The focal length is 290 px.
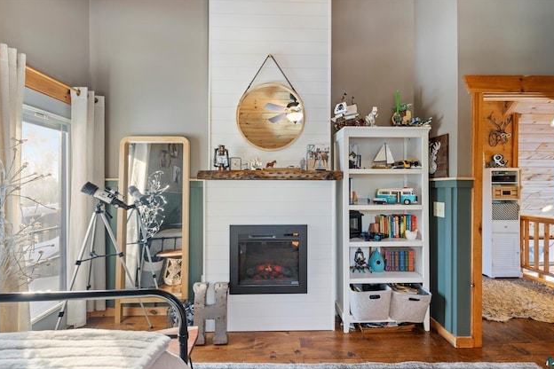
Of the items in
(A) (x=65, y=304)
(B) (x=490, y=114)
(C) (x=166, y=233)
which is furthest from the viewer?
(B) (x=490, y=114)

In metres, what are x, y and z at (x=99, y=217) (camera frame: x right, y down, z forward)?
(-1.78, 0.34, 2.88)

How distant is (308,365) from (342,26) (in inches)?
125

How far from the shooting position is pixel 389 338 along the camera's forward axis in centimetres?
252

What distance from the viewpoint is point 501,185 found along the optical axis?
4186 millimetres

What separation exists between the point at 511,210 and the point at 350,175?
9.94 ft

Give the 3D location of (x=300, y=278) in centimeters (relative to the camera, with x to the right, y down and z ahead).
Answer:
(22, 87, 265)

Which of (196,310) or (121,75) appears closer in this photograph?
(196,310)

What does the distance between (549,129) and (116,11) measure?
6238 mm

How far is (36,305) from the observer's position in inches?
94.8

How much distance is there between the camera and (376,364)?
2131 mm

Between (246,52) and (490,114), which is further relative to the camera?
(490,114)

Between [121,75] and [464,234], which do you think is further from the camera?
[121,75]

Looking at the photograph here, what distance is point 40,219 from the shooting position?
2.38 meters

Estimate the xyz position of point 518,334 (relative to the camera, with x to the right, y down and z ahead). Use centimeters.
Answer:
(215, 134, 255)

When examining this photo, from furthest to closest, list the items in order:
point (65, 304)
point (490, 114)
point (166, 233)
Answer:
point (490, 114)
point (166, 233)
point (65, 304)

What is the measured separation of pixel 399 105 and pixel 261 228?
5.85 ft

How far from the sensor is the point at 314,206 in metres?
2.69

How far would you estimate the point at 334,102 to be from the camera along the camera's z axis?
3.02 metres

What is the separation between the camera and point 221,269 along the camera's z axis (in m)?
2.64

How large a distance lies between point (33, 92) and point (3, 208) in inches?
40.7

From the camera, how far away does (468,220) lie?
2.40 metres

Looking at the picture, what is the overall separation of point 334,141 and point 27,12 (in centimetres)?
276
